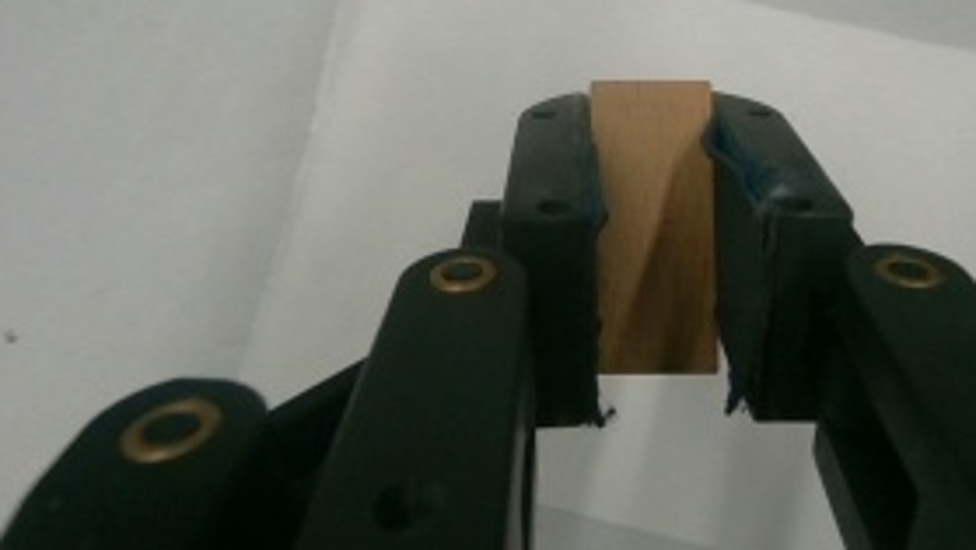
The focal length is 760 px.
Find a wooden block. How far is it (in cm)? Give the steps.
Pixel: (659, 218)
Edges: (650, 81), (656, 371)
Size in the image = sqrt((656 - 650)**2 + (371 - 81)**2) = 290 px
Real size ~ 4.0 cm
Depth = focal length * real size / size in the image = 760 * 4.0 / 290 = 10.5 cm
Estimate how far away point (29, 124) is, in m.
0.158
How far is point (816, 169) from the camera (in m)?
0.091
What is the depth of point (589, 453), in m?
0.140
